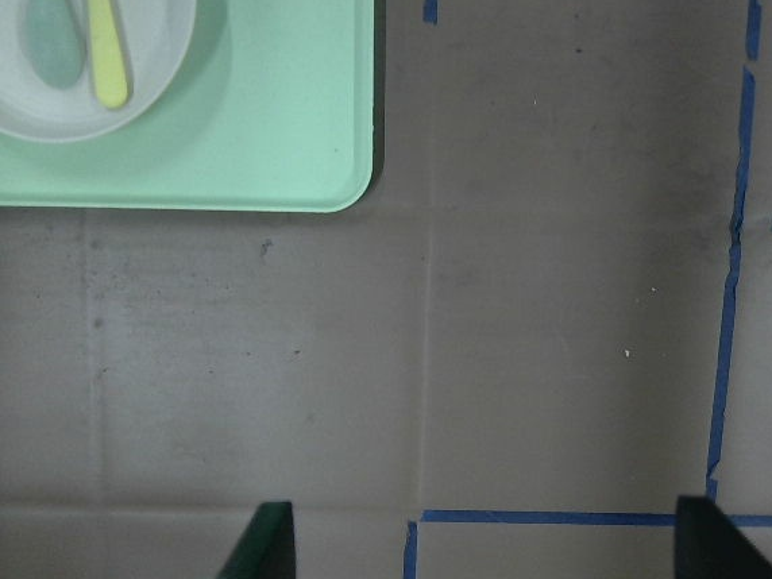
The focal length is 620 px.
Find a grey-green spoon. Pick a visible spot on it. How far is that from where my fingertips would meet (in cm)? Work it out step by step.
Where the fingertips would meet: at (482, 517), depth ≈ 16.0 cm
Grey-green spoon: at (51, 37), depth ≈ 44.1 cm
Ahead = object depth − fingertip depth = 44.1 − 16.0 = 28.1 cm
Right of the fingertips ≈ -28.7 cm
Down from the fingertips ≈ -23.5 cm
Total distance = √(ahead² + right² + down²) = √(28.1² + (-28.7)² + (-23.5)²) = 46.5 cm
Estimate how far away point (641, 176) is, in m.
0.469
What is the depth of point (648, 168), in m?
0.469
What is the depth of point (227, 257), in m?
0.466
